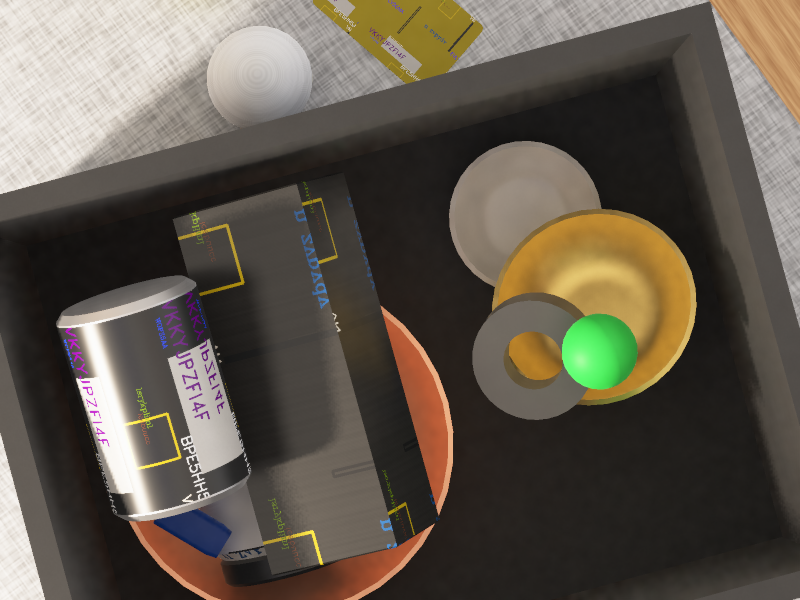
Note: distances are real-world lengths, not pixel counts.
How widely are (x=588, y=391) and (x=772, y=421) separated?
0.337ft

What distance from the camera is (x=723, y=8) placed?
2.668 metres

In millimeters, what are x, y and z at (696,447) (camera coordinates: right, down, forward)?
(170, 84, 1732)

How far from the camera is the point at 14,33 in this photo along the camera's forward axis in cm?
174.1

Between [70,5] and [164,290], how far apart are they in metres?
0.287

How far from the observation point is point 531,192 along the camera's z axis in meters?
1.731

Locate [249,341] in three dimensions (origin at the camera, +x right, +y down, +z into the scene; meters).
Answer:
(-0.078, 0.021, 1.563)

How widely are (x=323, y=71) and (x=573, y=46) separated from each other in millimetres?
256

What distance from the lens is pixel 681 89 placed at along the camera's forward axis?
1.630 meters

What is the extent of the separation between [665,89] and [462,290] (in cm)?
16.3

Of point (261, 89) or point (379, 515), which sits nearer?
point (379, 515)

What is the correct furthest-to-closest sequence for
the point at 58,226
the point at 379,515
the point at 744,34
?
the point at 744,34, the point at 58,226, the point at 379,515

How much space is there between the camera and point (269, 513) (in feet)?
5.156

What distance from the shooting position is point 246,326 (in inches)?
61.51

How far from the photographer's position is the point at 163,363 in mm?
1511

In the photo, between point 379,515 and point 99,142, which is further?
point 99,142

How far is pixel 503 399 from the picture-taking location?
1.626 meters
